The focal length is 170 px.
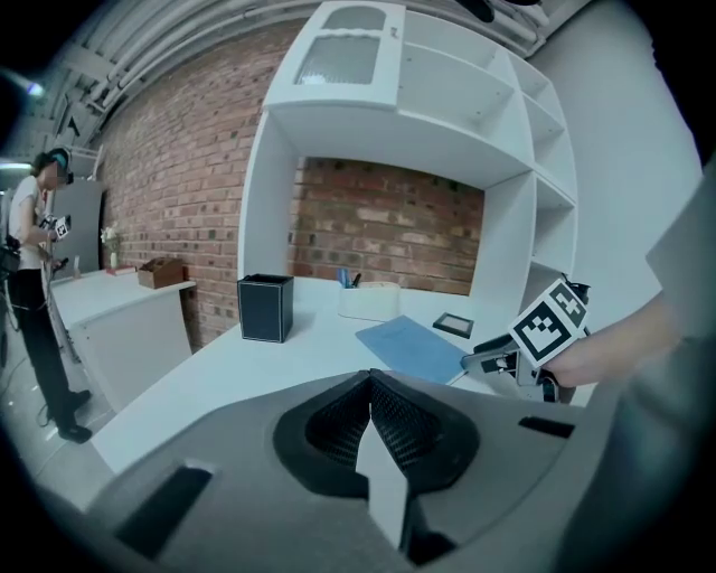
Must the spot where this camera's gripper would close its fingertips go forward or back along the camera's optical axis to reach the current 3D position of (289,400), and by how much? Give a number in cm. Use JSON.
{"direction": "back", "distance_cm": 4.2}

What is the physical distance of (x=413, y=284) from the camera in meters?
0.648

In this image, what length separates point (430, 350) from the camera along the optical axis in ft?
1.076

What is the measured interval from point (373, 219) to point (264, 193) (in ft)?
1.220

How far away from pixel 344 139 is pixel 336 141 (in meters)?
0.026

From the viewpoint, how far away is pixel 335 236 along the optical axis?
1.981ft

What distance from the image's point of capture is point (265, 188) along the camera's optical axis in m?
0.342

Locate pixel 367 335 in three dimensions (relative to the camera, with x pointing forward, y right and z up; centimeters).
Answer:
(38.4, 1.1, -11.4)

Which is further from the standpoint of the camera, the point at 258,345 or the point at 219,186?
the point at 219,186

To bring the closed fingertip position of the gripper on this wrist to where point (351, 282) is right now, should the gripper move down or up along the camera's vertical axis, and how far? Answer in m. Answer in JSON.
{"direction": "up", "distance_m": 0.064}

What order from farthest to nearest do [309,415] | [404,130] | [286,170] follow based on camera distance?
1. [286,170]
2. [404,130]
3. [309,415]

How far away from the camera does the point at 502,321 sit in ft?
1.339

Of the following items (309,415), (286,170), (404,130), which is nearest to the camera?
(309,415)

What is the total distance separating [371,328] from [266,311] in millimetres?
246

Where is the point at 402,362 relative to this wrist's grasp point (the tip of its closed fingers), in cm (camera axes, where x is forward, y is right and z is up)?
(18.1, 6.4, -8.6)

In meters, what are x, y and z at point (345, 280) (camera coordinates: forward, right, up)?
(0.505, -0.053, 0.017)

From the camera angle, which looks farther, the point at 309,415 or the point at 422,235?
the point at 422,235

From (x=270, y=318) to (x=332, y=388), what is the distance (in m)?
0.254

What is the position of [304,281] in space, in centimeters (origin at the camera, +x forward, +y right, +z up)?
(55.9, -19.8, 1.6)

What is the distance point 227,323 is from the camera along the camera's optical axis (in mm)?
658

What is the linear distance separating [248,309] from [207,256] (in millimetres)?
609

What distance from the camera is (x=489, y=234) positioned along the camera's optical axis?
49.6 centimetres

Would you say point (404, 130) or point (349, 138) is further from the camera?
point (349, 138)

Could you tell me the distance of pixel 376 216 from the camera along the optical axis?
0.592m

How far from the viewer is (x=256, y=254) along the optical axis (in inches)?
14.19

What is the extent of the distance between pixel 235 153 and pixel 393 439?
96.3cm

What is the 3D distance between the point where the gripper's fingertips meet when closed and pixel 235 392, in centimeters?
20.4
